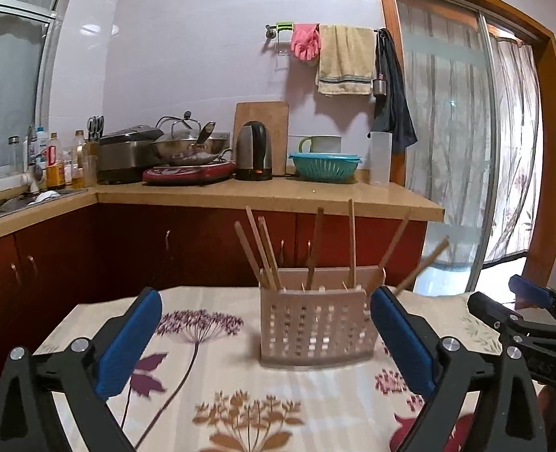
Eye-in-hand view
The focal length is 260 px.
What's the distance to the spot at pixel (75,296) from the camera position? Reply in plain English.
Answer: The spot at pixel (75,296) appears at a camera distance of 66.6 centimetres.
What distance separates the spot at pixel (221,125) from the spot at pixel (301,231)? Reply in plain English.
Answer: The straight-line distance between the spot at pixel (221,125) and the spot at pixel (301,231) is 79.4 centimetres.
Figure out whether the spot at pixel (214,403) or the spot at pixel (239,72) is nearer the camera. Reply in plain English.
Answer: The spot at pixel (239,72) and the spot at pixel (214,403) differ in depth, and the closer of them is the spot at pixel (214,403).
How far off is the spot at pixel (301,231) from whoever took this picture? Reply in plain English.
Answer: The spot at pixel (301,231) is at a depth of 70.2 centimetres.
